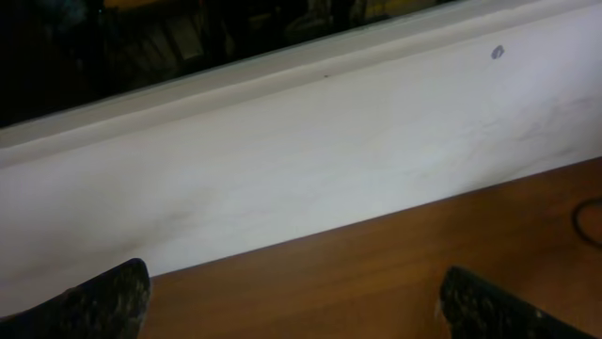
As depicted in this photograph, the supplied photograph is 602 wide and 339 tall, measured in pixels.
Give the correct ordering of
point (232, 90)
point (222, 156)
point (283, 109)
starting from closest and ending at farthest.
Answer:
point (232, 90)
point (283, 109)
point (222, 156)

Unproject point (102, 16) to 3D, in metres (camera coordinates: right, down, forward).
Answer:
(-1.322, -1.022, 2.013)

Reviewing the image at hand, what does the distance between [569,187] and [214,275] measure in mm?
753

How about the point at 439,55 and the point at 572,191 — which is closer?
the point at 439,55

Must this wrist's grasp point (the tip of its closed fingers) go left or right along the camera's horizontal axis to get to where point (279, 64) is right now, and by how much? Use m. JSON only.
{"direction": "left", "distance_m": 0.027}

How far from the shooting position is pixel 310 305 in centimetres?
56.1

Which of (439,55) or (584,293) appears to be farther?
(584,293)

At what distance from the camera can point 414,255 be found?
23.10 inches

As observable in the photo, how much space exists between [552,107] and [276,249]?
1.869ft

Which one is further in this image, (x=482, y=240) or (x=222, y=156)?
(x=482, y=240)

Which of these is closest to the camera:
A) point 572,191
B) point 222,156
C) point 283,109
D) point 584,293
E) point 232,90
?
point 232,90

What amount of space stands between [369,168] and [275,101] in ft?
0.723

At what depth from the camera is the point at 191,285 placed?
63.0cm

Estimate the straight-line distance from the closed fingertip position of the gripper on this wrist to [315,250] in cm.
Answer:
55.4

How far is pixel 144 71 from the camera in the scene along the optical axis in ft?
7.673

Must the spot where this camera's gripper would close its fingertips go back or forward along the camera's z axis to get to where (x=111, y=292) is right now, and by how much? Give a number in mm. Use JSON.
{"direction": "back", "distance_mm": 20}

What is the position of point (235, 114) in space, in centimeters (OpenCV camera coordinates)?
(-8.7, -7.4, 40.5)

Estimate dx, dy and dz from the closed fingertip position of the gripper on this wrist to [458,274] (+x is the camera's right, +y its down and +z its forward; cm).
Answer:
(4.7, -0.3, -0.7)

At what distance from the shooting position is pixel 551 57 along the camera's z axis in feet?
1.431

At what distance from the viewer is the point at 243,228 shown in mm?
593

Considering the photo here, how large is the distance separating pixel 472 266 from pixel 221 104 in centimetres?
51.5

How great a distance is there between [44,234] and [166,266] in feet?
0.720

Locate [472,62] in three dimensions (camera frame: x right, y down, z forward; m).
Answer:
(0.235, -0.147, 0.415)

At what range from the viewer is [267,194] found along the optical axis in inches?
21.03

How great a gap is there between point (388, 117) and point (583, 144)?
1.528 feet

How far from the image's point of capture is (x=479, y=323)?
0.081 m

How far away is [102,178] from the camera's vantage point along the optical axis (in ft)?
1.442
